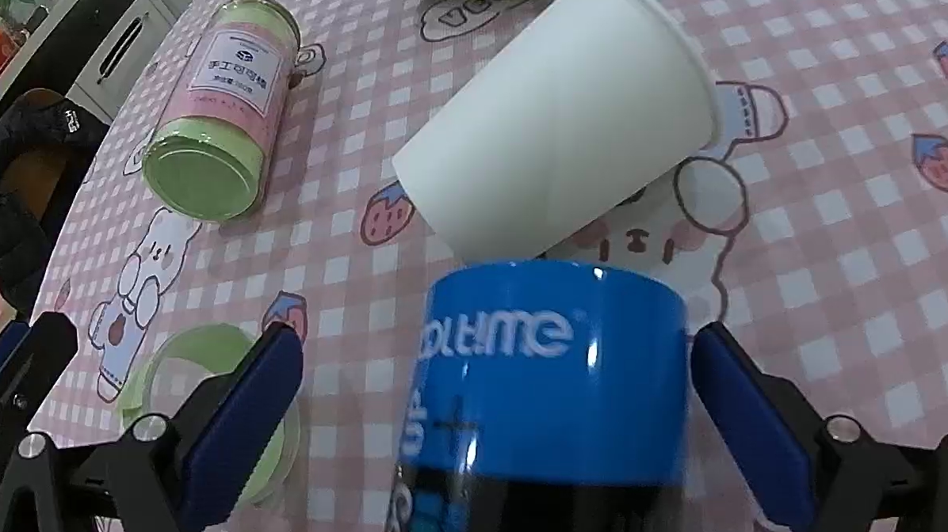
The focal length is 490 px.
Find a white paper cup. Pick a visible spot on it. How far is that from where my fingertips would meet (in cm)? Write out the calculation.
Where the fingertips would meet: pixel (497, 328), depth ≈ 12.9 cm
White paper cup: pixel (600, 94), depth ≈ 12.9 cm
Ahead = object depth - fingertip depth = 12.9 - 12.9 = 0.0 cm
Right of the fingertips ≈ 2.8 cm
Down from the fingertips ≈ -6.3 cm
Straight-line distance = √(ahead² + right² + down²) = √(0.0² + 2.8² + (-6.3)²) = 6.9 cm
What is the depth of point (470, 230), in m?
0.137
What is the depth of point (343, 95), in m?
0.274
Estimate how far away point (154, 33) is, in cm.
122.3
